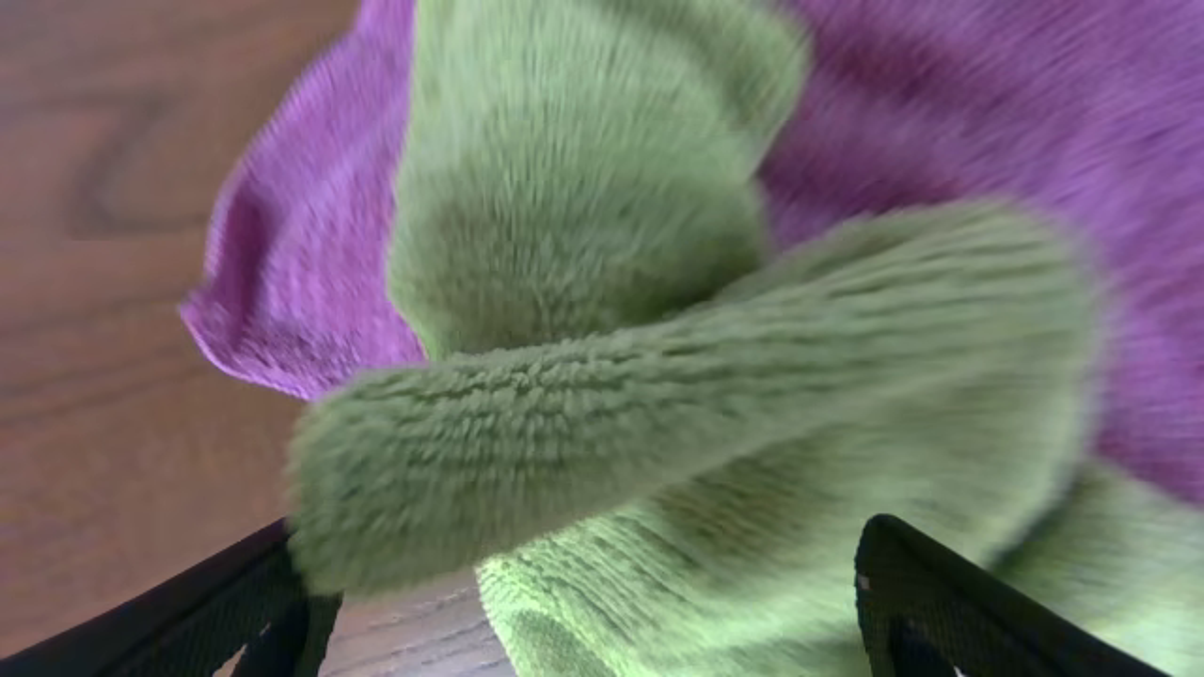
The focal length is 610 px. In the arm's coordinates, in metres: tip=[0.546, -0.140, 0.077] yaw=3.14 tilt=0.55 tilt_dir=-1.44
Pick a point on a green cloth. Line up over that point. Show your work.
Green cloth: at (691, 397)
Spot straight below the gripper: (606, 530)
Gap right in the image ≈ 0.013 m
Gap up in the image ≈ 0.025 m
Image right, in the arm's axes = (cos(yaw), sin(yaw)) = (cos(3.14), sin(3.14)) = (-1.000, 0.002)
Image up, in the arm's axes = (-sin(yaw), cos(yaw)) = (-0.002, -1.000)
Move = gap right × image right + gap up × image up = 0.013 × (-1.000, 0.002) + 0.025 × (-0.002, -1.000) = (-0.013, -0.025) m
Target = tip + move = (0.546, -0.140) + (-0.013, -0.025) = (0.533, -0.165) m
Distance to move = √((-0.013)² + (-0.025)²) = 0.028 m
Lined up to begin with (within 0.02 m)? 0.028 ≥ 0.02, so no
